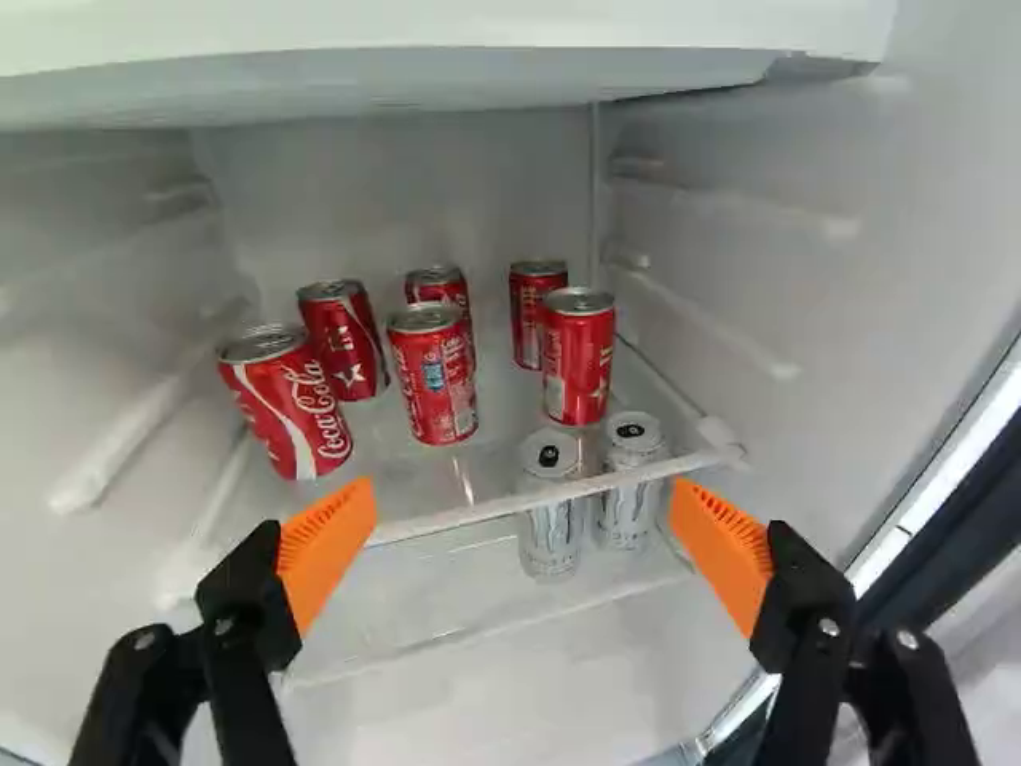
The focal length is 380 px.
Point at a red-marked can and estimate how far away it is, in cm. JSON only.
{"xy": [335, 307], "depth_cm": 31.1}
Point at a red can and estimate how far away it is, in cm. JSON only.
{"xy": [275, 375], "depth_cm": 23.3}
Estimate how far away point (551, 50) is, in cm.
11.4
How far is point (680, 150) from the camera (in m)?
0.297
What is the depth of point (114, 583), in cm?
18.6
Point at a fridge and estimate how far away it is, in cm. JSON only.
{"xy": [782, 176], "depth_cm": 22.0}
